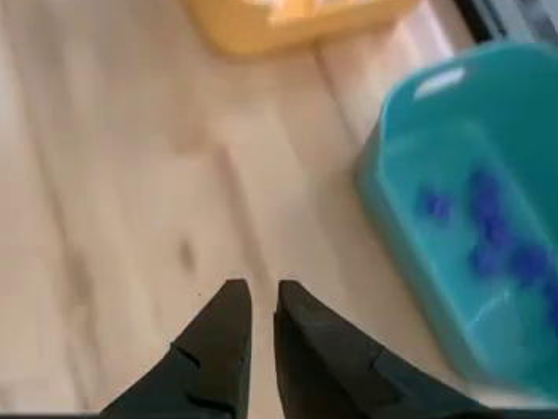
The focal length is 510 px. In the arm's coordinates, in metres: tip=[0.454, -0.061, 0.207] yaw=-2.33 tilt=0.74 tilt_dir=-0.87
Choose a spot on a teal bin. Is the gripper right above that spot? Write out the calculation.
Teal bin: at (542, 211)
Going straight down, the gripper lands at: (204, 381)
Error right in the picture ≈ 0.238 m
Error up in the picture ≈ 0.118 m
Picture right, in the arm's axes = (cos(yaw), sin(yaw)) = (cos(-2.33), sin(-2.33)) = (-0.688, -0.725)
Picture up, in the arm's axes = (-sin(yaw), cos(yaw)) = (0.725, -0.688)
Move = error right × picture right + error up × picture up = 0.238 × (-0.688, -0.725) + 0.118 × (0.725, -0.688) = (-0.078, -0.254) m
Goal = tip + move = (0.454, -0.061) + (-0.078, -0.254) = (0.376, -0.315) m
Distance to move = √((-0.078)² + (-0.254)²) = 0.266 m
Lined up (within 0.02 m)? 0.266 ≥ 0.02, so no
